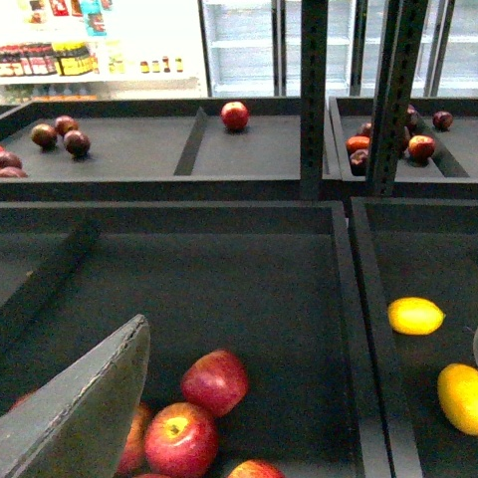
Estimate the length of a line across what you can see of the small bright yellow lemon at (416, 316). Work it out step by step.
Actual size ≈ 5.9 cm
Opposite edges: (416, 297), (416, 335)
Size in the image = 335 − 297 = 38 px
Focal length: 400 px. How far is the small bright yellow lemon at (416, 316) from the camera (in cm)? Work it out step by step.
Distance from the camera = focal length × actual size / size in the image = 400 × 5.9 / 38 = 62.1 cm
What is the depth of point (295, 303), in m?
0.69
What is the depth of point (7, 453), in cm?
5.9
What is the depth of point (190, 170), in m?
1.15
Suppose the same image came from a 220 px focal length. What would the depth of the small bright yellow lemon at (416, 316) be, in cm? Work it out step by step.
Distance from the camera = focal length × actual size / size in the image = 220 × 5.9 / 38 = 34.2 cm
